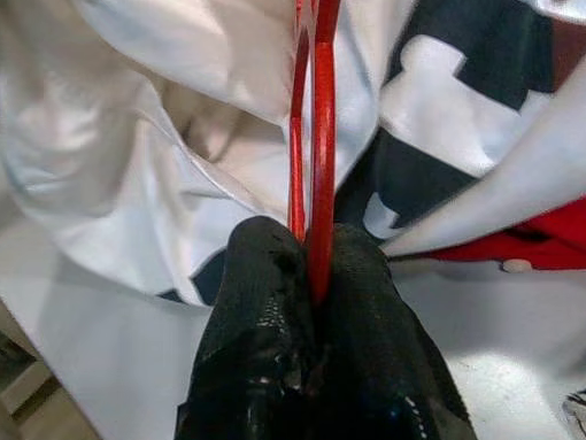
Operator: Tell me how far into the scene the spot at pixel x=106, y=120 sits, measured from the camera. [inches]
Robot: 8.7
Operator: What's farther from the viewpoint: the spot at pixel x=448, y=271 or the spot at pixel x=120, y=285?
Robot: spot at pixel x=120, y=285
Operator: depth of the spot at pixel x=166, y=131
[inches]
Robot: 9.0
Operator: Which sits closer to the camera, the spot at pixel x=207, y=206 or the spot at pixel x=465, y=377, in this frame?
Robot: spot at pixel x=465, y=377
